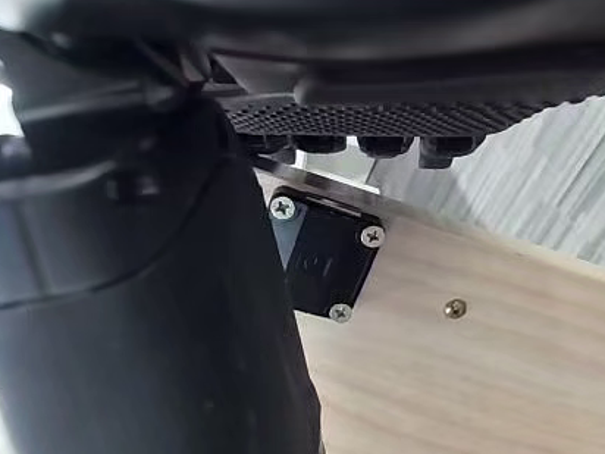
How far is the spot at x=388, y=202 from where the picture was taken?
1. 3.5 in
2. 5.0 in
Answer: 2. 5.0 in
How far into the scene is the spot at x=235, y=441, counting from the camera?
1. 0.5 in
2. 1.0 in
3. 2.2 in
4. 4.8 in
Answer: 3. 2.2 in
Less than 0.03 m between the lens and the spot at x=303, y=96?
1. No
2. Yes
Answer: 1. No
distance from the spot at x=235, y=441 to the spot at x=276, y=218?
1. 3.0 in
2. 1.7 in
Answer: 1. 3.0 in
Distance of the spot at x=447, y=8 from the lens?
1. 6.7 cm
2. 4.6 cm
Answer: 2. 4.6 cm
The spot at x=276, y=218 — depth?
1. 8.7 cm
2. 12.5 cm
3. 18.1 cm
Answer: 2. 12.5 cm
